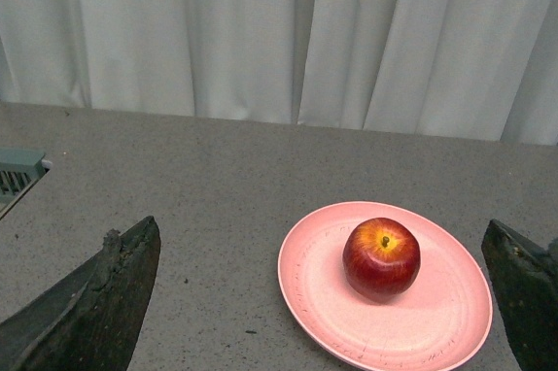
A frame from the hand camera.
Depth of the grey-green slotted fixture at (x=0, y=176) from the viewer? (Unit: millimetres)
618 mm

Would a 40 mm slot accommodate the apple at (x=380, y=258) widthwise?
no

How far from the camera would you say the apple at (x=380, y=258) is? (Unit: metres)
0.381 m

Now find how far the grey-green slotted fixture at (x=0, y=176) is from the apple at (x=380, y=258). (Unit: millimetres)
603 mm

